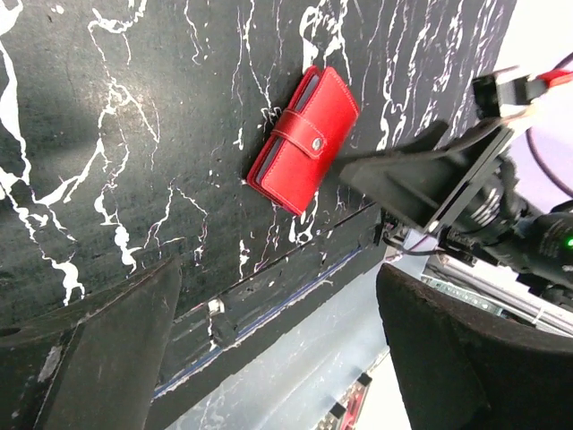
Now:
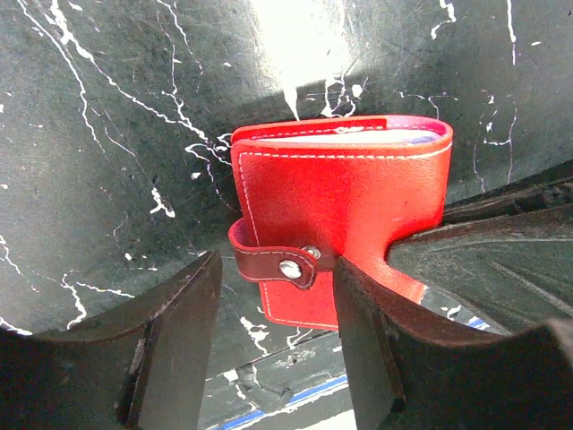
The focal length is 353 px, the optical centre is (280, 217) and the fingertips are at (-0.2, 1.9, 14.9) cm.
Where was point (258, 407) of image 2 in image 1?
[219, 342]
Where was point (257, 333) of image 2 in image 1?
[243, 257]
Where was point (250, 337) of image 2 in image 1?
[239, 259]
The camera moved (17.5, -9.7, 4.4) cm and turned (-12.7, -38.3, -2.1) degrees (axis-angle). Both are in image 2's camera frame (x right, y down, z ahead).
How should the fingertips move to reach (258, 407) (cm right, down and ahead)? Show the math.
In image 1: (219, 342)
Lens distortion: small
Corrected for the turn = (219, 342) rotated by (12.7, 38.3, 2.1) degrees = (465, 268)
Parallax in x = 465 - 258 = 207 px
Pixels from centre = 465 - 280 = 185 px
Depth = (focal length * move right - pixels from centre * move ahead) / parallax = (353 * 17.5 - 185 * 4.4) / 207 = (6177.5 - 814) / 207 = 5363.5 / 207 = 25.9 cm
Right of the camera ~ -1.6 cm
Down from the camera ~ 14.1 cm
Offset = (right, down, depth) - fingertips = (-1.6, 14.1, 25.9) - (-0.2, 1.9, 14.9) = (-1.4, 12.2, 11.0) cm
Is that point where the fingertips would close? no
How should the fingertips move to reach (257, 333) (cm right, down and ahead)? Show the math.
In image 1: (243, 257)
Lens distortion: small
Corrected for the turn = (243, 257) rotated by (12.7, 38.3, 2.1) degrees = (504, 179)
Parallax in x = 504 - 257 = 247 px
Pixels from centre = 504 - 280 = 224 px
Depth = (focal length * move right - pixels from centre * move ahead) / parallax = (353 * 17.5 - 224 * 4.4) / 247 = (6177.5 - 985.6) / 247 = 5191.9 / 247 = 21.0 cm
Right of the camera = (x - centre x) * depth / focal length = (257 - 280) * 21.0 / 353 = -1.4 cm
Down from the camera = (y - centre y) * depth / focal length = (333 - 217) * 21.0 / 353 = 6.9 cm
Offset = (right, down, depth) - fingertips = (-1.4, 6.9, 21.0) - (-0.2, 1.9, 14.9) = (-1.2, 5.0, 6.1) cm
Is that point where the fingertips would close? no
